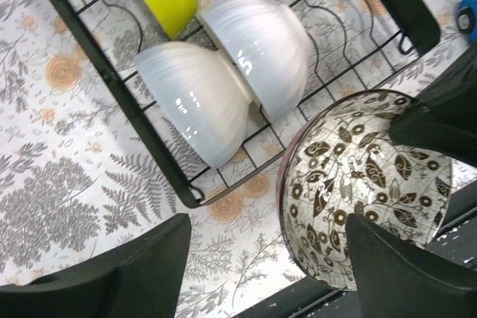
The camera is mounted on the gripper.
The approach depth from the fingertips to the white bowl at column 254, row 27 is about 16 cm.
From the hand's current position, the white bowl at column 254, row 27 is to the left.
